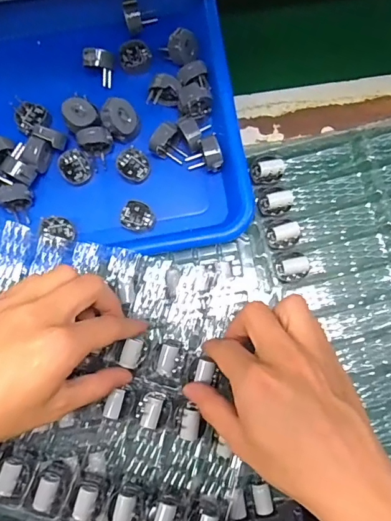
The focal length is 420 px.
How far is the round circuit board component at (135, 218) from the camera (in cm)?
35.7
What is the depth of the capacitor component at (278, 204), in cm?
35.4
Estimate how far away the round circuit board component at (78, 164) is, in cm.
36.3
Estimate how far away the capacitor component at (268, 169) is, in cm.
35.8
